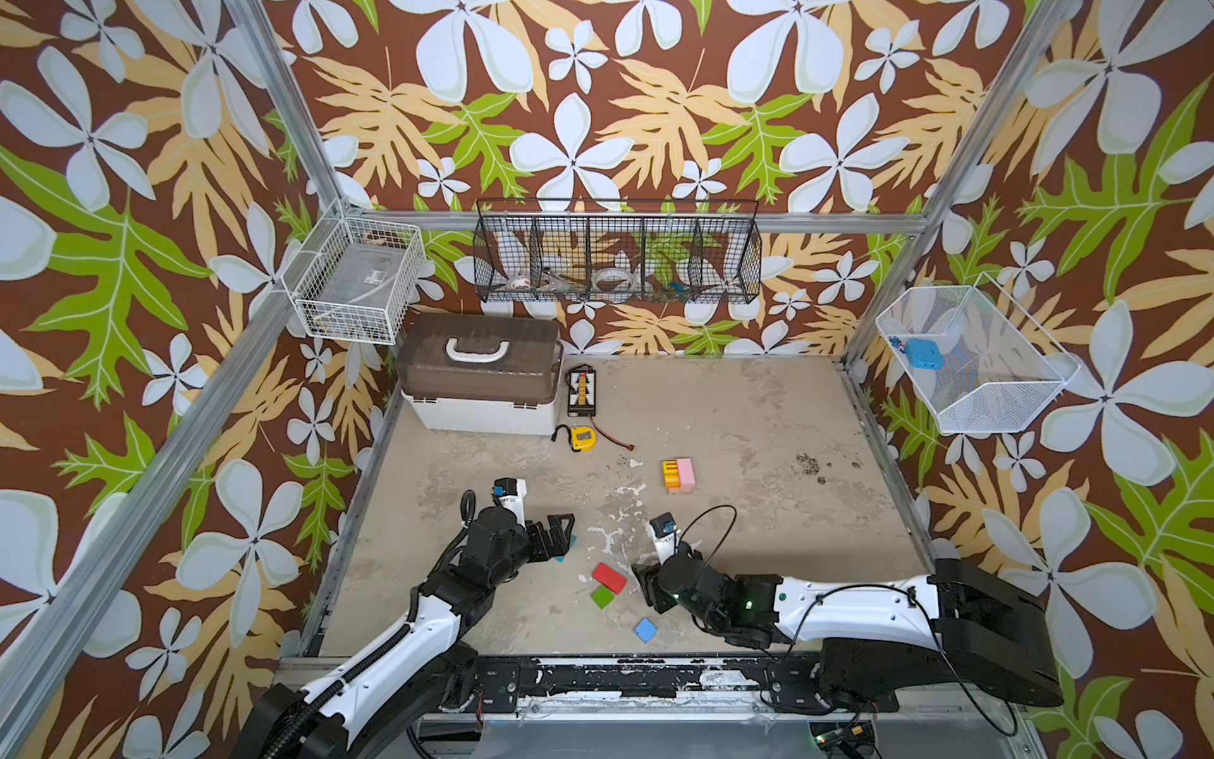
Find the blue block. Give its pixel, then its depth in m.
(646, 630), 0.808 m
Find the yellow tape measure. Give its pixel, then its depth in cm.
(584, 439), 104.2 cm
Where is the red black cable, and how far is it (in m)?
(628, 446), 1.051 m
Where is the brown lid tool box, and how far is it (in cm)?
(481, 386), 96.6 cm
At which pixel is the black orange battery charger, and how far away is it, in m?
(581, 389), 1.142 m
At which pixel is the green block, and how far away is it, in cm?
(603, 597), 84.8 cm
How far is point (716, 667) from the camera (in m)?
0.79
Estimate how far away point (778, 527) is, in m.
0.94
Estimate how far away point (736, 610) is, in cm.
62.8
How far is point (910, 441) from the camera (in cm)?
103.0
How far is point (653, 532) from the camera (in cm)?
73.4
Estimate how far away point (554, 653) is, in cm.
78.9
